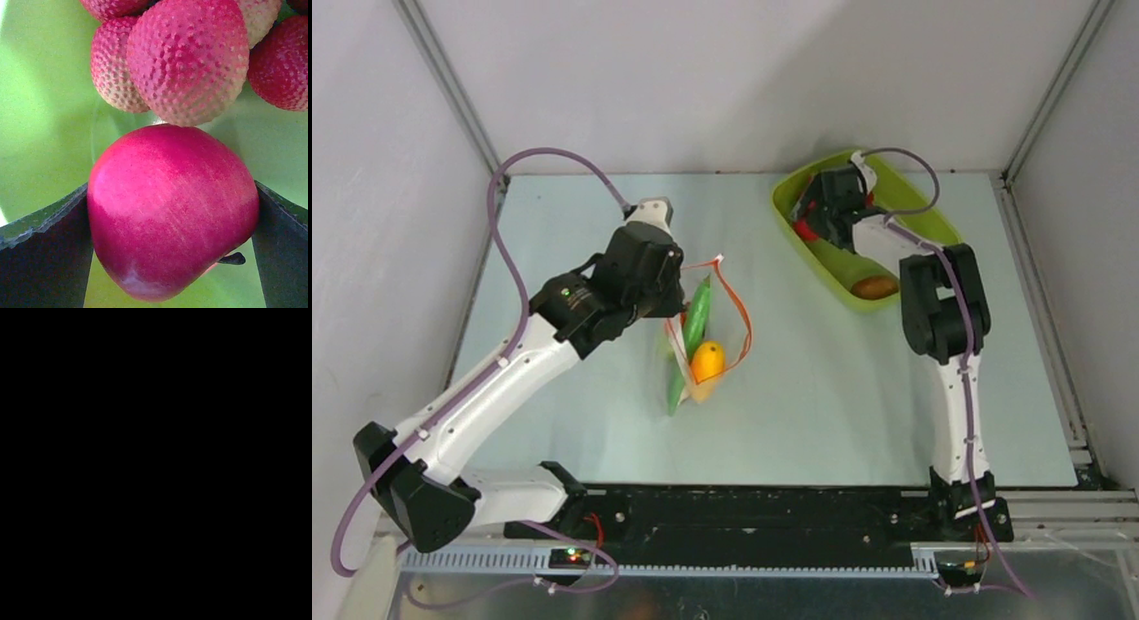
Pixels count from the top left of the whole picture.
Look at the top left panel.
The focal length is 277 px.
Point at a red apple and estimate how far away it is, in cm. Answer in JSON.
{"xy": [173, 205], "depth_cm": 9.2}
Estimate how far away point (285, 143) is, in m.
0.141
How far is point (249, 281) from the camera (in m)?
0.159
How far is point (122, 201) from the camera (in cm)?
9.6
